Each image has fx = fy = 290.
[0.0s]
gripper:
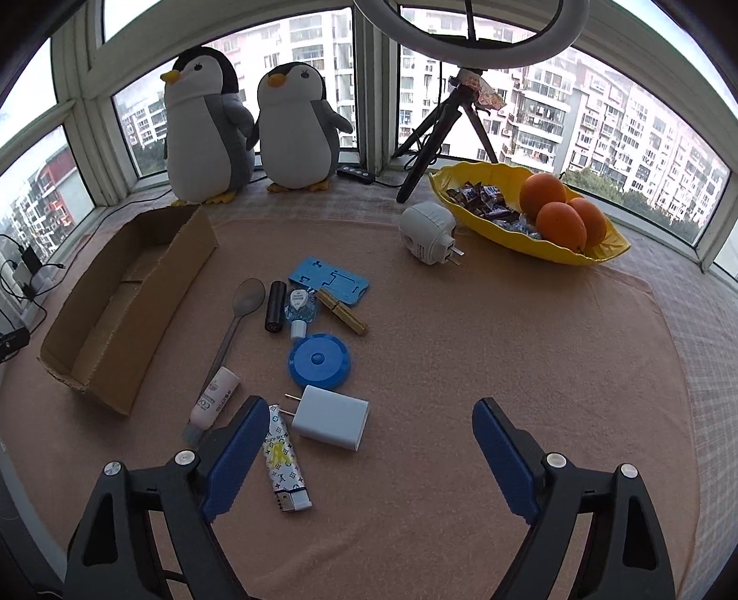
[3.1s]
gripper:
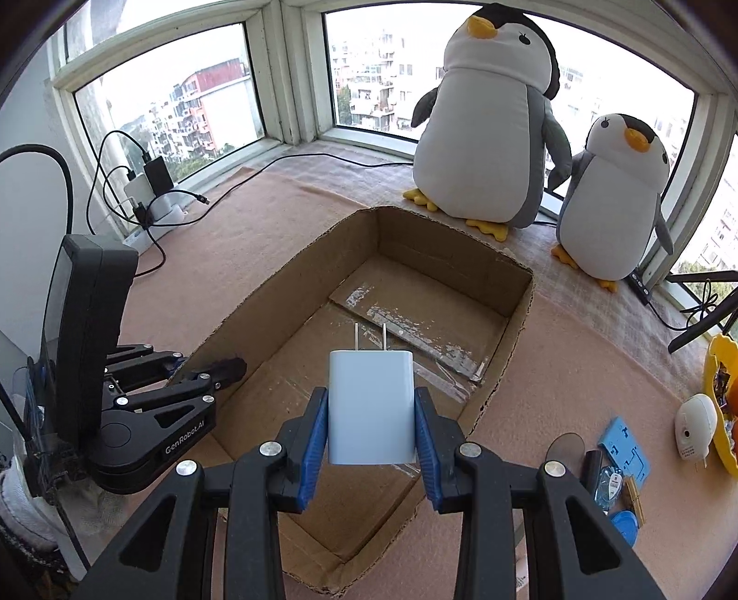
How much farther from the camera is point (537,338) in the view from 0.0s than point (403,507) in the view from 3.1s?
10.4 cm.
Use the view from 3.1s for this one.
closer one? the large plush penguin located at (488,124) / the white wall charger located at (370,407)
The white wall charger.
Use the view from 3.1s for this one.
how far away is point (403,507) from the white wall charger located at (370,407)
8.9 cm.
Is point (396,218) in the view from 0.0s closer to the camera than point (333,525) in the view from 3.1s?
No.
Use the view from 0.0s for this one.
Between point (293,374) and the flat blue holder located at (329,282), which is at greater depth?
The flat blue holder located at (329,282).
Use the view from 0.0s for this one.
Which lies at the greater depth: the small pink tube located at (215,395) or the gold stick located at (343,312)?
The gold stick.
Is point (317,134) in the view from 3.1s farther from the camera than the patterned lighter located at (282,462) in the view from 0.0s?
Yes.
